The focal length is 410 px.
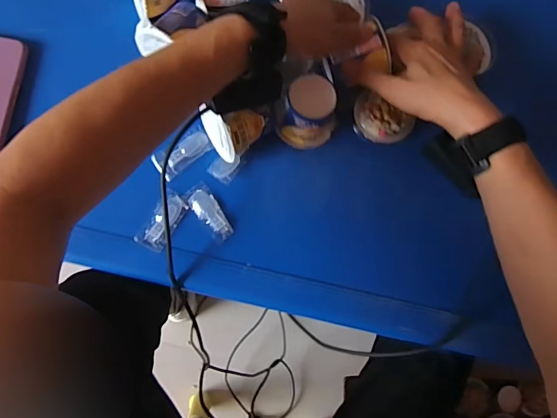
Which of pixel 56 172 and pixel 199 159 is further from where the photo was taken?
pixel 199 159

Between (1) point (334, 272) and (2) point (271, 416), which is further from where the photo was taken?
(2) point (271, 416)

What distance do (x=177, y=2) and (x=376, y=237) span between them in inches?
12.96

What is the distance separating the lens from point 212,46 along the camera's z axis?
0.291 meters

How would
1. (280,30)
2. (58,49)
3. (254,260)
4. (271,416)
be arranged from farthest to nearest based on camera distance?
1. (271,416)
2. (58,49)
3. (254,260)
4. (280,30)

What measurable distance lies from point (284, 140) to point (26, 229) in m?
0.279

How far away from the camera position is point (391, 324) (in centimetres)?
44.3

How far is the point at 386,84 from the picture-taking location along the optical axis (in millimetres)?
390

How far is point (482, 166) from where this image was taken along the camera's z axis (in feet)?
1.168

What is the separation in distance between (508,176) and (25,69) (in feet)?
1.626

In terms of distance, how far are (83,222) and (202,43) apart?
25.2cm

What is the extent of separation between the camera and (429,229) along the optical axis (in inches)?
17.50

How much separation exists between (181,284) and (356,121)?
0.262 m

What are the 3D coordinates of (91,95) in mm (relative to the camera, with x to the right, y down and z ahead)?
(-120, -73, 255)

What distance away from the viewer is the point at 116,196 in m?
0.434

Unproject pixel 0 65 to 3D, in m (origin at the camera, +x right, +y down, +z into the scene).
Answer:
(-0.307, -0.159, 0.432)

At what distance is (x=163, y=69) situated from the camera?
27.6cm

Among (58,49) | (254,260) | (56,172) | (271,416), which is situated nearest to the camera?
(56,172)

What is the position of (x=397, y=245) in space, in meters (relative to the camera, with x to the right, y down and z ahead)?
(0.127, 0.039, 0.447)

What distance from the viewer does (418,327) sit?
44.3 cm

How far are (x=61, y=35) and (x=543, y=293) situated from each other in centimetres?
57.9

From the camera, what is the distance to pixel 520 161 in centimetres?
33.7

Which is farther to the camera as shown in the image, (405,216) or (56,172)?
(405,216)
